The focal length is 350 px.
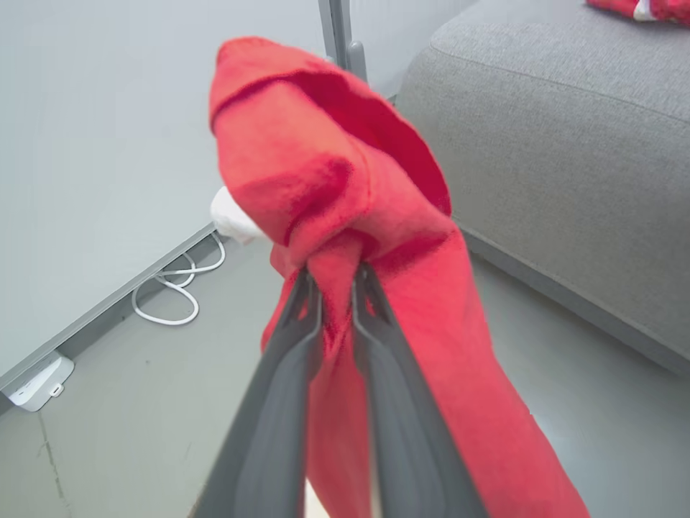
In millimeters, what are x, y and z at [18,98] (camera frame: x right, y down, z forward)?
(-367, -180, 369)

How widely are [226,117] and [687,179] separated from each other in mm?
364

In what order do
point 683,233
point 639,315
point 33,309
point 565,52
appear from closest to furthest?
point 683,233
point 565,52
point 639,315
point 33,309

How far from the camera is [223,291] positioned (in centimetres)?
65.1

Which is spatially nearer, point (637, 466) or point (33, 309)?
point (637, 466)

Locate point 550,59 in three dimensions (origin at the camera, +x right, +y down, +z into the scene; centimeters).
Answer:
(20.4, -19.8, 33.3)

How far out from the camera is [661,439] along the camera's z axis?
1.359ft

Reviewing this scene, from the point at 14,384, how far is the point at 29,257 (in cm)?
24.5

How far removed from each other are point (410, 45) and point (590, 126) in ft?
1.965

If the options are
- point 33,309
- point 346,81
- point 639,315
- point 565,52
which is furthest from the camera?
point 33,309

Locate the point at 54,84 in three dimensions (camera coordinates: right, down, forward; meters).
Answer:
(-0.338, -0.203, 0.386)

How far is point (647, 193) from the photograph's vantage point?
297 mm

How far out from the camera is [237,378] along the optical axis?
546mm

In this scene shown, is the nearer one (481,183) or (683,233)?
(683,233)

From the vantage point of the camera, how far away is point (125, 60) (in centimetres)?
42.3

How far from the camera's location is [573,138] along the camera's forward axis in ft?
1.060

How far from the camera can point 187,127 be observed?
525mm

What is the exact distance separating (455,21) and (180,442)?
2.250 ft

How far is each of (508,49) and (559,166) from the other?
13.8 centimetres

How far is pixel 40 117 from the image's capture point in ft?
1.289

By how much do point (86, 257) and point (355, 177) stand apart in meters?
0.587

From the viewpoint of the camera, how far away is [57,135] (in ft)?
1.358

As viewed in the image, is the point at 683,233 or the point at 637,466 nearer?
the point at 683,233
